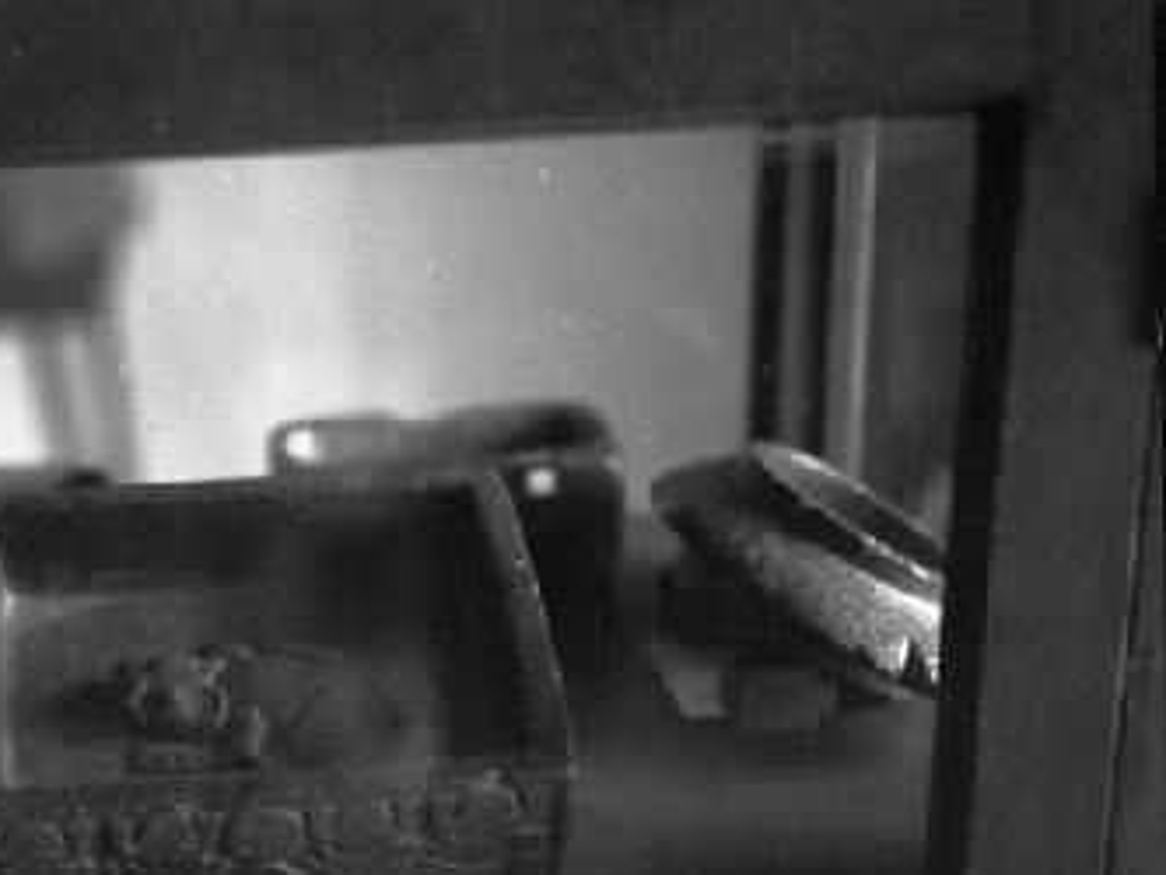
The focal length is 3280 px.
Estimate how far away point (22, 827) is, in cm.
138.0
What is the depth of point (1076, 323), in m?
1.30
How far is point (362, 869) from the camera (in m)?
1.40
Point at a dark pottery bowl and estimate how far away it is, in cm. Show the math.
Location: (523, 460)
Edge pixels: (285, 425), (621, 523)
Apparent size = √((621 − 285)² + (523 − 425)²) = 350 px
Actual size ≈ 16.0 cm
Depth = focal length × actual size / apparent size = 3280 × 16.0 / 350 = 149.9 cm
